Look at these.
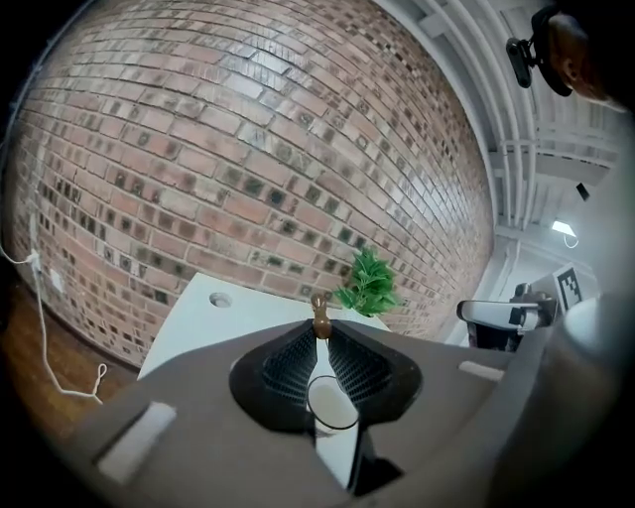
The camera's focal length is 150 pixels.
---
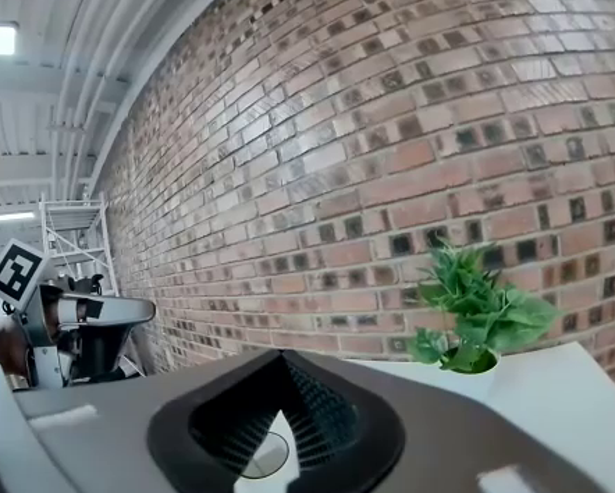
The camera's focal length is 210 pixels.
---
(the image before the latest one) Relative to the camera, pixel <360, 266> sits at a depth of 49.0 cm.
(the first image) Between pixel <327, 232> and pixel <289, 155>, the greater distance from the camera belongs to pixel <327, 232>.
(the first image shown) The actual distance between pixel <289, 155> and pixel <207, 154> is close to 21.8 cm.
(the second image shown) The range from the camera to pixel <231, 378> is 7.4 cm.
